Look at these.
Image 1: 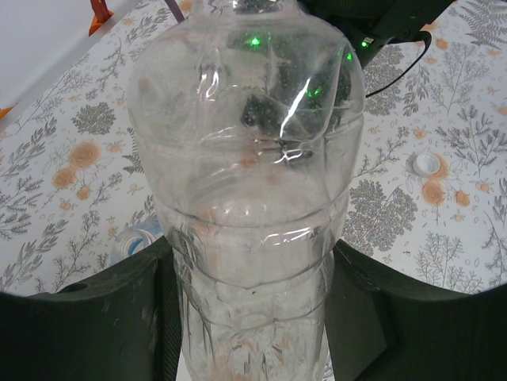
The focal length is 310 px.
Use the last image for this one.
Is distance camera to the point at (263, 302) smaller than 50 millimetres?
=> No
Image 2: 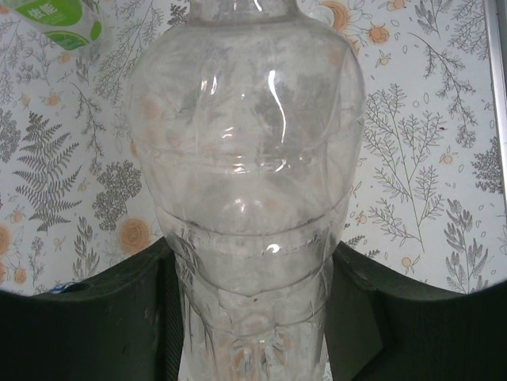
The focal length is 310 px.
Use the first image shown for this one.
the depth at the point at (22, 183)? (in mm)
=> 415
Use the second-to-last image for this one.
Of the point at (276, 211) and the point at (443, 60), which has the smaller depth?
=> point at (276, 211)
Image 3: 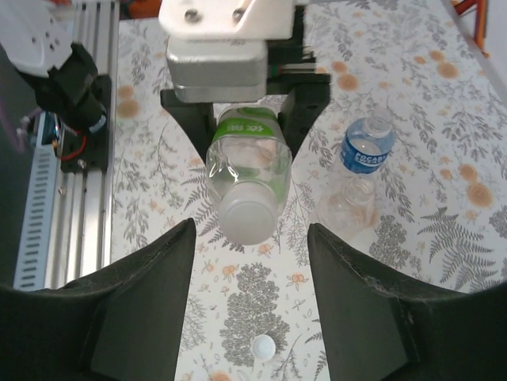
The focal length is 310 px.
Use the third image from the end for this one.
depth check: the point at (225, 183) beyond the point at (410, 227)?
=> No
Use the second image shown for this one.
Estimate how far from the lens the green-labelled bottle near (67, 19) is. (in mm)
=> 327
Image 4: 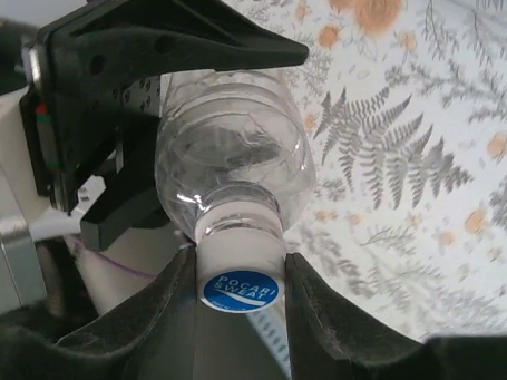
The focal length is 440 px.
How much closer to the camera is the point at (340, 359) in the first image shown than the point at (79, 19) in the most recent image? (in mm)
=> 64
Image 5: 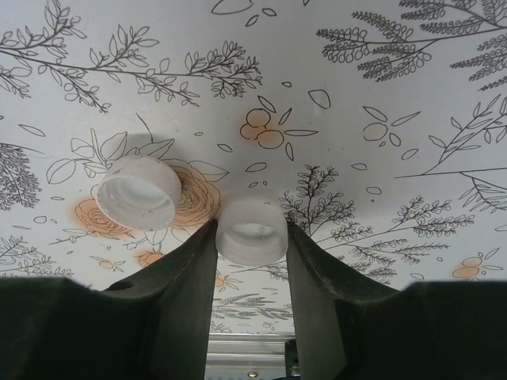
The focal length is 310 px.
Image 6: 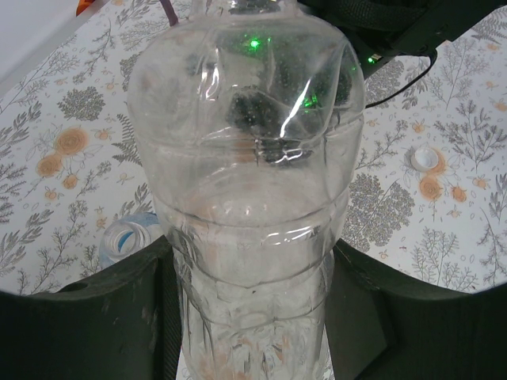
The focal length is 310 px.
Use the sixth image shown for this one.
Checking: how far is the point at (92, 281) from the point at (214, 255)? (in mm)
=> 36
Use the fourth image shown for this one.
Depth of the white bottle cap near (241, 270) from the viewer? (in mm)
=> 119
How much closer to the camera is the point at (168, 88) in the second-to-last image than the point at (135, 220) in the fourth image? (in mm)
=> 119
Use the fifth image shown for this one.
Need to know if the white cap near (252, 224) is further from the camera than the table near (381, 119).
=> Yes
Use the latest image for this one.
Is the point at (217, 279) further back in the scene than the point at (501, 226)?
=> No
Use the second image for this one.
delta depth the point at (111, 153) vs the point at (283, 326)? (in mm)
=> 285
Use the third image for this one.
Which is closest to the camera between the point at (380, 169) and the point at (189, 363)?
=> point at (189, 363)
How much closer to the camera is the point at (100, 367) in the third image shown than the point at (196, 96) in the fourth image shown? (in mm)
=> 129
